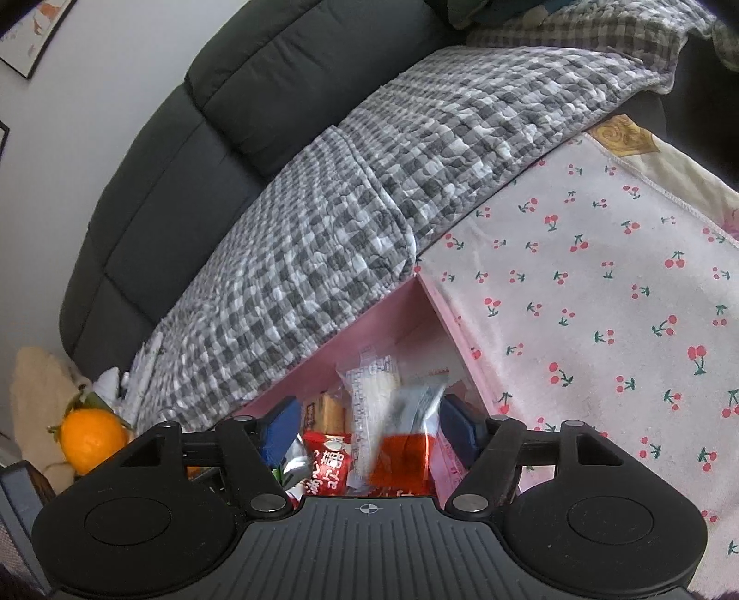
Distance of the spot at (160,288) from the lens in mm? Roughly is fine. 843 millimeters.
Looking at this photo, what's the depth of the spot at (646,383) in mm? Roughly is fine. 140 millimeters.
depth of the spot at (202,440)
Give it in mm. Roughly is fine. 80 millimeters.
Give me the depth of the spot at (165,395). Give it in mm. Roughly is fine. 466 millimeters.
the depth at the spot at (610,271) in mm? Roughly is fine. 185 millimeters.
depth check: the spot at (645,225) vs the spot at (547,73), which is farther The spot at (547,73).
